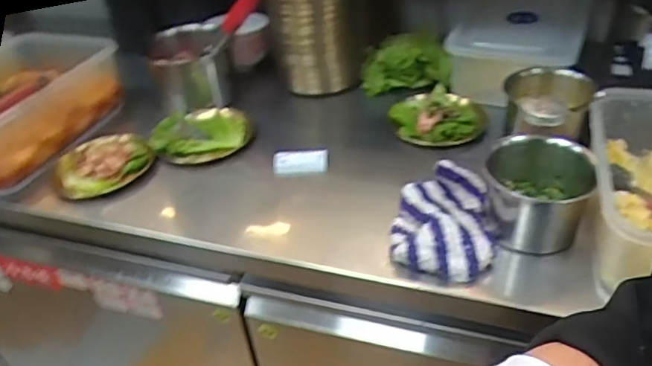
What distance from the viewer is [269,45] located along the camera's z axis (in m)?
1.131

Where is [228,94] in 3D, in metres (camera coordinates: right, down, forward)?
(-0.203, -0.183, 1.110)

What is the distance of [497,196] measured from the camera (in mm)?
689

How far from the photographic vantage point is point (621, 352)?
270 millimetres

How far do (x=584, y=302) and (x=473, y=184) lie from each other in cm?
20.4

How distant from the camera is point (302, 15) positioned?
3.119 ft

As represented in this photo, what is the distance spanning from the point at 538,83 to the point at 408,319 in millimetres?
411

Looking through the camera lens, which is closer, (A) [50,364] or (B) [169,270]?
(B) [169,270]

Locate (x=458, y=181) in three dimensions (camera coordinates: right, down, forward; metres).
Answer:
(0.187, -0.003, 0.757)

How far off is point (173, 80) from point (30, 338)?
2.349 ft

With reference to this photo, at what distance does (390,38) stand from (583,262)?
64.3 cm

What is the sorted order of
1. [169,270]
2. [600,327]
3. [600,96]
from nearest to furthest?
[600,327] → [600,96] → [169,270]

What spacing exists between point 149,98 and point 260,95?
218 millimetres

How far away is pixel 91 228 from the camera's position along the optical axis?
81.3 centimetres

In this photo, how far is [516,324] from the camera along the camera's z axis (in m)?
0.632

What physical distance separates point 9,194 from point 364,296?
1.910 ft

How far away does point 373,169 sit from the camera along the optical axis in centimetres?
93.3

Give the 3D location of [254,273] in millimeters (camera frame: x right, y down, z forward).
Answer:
(-99, 125, 736)

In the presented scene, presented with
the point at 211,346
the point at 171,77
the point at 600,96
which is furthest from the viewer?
the point at 211,346

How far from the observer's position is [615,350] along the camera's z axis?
273 mm

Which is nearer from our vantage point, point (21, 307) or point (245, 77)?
point (245, 77)

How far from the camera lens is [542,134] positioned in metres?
0.719

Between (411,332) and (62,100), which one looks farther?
(62,100)
